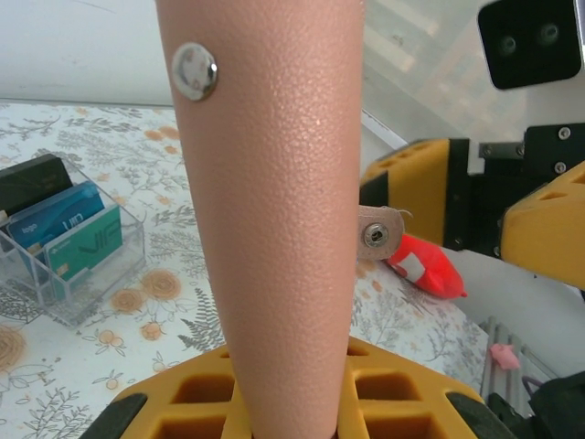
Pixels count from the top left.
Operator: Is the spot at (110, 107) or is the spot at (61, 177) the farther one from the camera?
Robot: spot at (110, 107)
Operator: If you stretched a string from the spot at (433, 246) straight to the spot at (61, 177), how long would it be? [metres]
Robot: 0.555
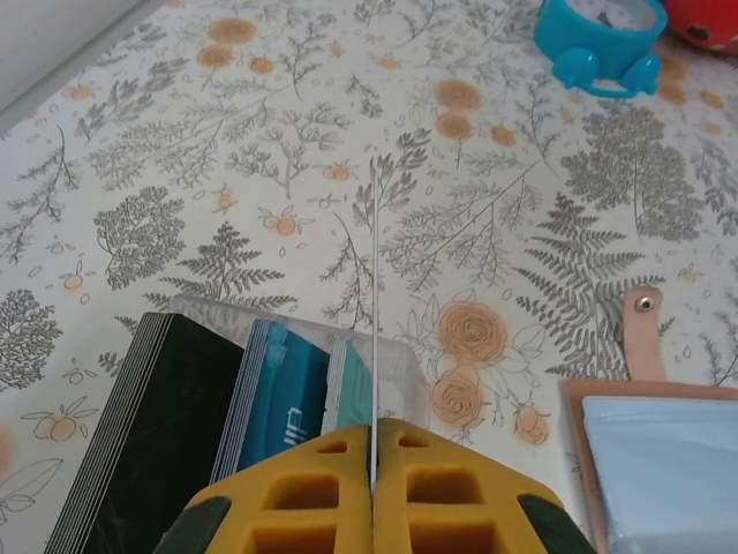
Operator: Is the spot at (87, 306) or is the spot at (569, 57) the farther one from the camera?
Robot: spot at (569, 57)
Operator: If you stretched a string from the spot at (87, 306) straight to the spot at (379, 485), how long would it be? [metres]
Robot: 0.232
